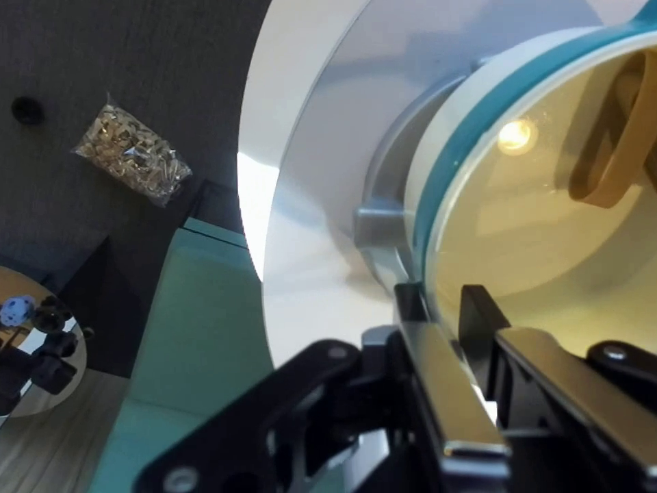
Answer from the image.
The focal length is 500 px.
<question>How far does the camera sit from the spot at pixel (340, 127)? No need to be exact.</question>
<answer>approximately 20 cm</answer>
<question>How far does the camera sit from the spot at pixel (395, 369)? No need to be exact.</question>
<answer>approximately 12 cm</answer>
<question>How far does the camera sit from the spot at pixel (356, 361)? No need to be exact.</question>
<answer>approximately 11 cm</answer>
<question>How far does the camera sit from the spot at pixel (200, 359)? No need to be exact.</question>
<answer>approximately 117 cm</answer>
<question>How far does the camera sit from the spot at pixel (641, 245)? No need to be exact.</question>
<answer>approximately 18 cm</answer>
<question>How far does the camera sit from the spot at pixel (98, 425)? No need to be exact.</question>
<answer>approximately 149 cm</answer>
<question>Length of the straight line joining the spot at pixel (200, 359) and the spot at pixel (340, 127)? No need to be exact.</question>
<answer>approximately 106 cm</answer>
